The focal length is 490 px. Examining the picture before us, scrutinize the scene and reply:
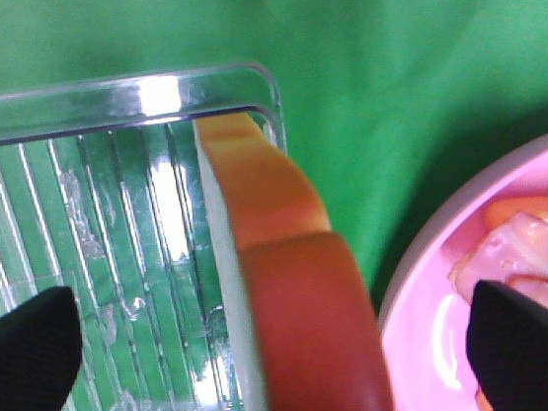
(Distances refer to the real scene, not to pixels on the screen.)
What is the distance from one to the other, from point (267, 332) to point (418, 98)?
14.6cm

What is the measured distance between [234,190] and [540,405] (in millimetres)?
72

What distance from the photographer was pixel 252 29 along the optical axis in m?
0.178

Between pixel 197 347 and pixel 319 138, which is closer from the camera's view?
pixel 319 138

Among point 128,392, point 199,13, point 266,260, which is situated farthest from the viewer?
point 128,392

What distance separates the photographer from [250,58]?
181 millimetres

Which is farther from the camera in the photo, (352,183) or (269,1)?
(352,183)

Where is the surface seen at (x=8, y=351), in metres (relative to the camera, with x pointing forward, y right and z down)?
(0.091, -0.049, 0.027)

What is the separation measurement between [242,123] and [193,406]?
148 millimetres

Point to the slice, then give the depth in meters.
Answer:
(289,300), 0.075 meters

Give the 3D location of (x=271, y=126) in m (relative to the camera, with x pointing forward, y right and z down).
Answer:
(0.188, -0.001, -0.031)

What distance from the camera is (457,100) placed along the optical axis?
0.195 metres

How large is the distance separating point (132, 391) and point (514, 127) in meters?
0.200

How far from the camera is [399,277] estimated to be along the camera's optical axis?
0.627 ft

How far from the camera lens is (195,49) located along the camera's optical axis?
7.03 inches

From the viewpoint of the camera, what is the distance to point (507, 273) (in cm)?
19.2

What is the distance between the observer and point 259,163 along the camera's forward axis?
0.110 m

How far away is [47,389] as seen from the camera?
0.347 feet
